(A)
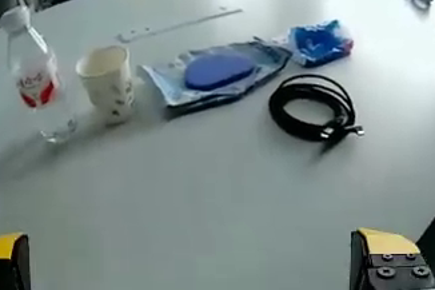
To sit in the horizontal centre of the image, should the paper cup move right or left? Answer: Right.
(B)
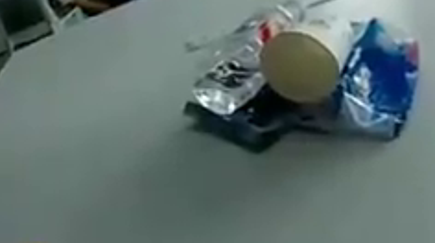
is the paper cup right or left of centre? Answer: Right.
